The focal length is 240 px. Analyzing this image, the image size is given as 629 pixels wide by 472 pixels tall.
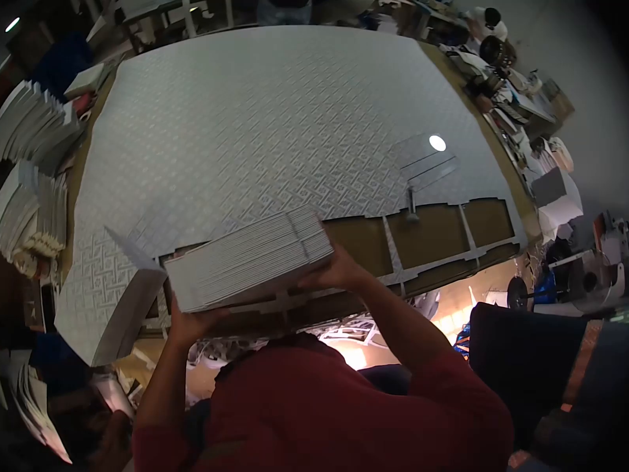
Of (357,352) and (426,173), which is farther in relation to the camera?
(357,352)

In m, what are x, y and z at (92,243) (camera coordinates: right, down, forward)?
(-0.426, 0.018, 0.317)

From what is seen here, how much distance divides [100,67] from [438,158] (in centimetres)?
148.4

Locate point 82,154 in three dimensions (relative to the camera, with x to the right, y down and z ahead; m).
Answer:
(-0.790, -0.282, 0.502)

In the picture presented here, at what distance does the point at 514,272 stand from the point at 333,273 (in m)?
2.24

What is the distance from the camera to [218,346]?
1085mm

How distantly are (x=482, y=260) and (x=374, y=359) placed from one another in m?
1.01

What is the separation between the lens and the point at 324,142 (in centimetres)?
61.9

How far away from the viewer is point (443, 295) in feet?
4.96

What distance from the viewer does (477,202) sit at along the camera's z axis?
25.68 inches

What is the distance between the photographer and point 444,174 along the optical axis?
2.132 ft

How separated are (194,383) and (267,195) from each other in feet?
4.07

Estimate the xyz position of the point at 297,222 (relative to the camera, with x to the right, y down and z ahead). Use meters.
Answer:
(-0.027, -0.023, 0.394)

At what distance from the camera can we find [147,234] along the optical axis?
48.9cm

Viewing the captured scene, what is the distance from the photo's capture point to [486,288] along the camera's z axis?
1.59 m

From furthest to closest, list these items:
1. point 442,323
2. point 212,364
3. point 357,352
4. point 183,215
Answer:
point 442,323 > point 357,352 > point 212,364 > point 183,215

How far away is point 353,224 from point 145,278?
468 millimetres

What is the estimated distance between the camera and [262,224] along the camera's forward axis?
384mm

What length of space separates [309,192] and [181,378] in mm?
494

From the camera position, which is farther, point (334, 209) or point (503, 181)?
point (503, 181)

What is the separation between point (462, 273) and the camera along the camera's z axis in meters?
0.57

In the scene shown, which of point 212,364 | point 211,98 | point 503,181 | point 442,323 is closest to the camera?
point 211,98

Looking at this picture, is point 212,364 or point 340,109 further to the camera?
point 212,364
